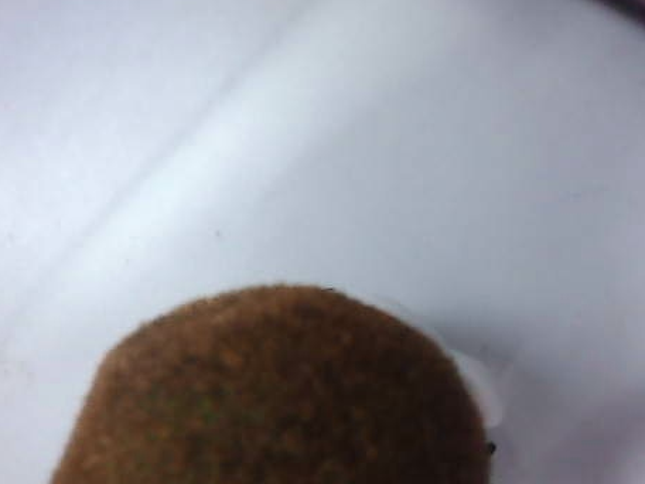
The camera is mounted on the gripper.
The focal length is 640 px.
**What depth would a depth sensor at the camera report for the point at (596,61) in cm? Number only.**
15.7

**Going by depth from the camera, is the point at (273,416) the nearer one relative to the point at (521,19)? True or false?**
true

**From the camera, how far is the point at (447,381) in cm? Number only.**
7.9

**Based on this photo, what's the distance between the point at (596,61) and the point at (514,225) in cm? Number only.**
4.5

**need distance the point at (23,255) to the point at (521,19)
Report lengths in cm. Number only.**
15.8

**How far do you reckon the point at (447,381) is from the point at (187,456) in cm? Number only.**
3.2

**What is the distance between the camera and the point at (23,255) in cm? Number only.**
19.8

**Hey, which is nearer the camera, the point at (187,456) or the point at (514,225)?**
point at (187,456)

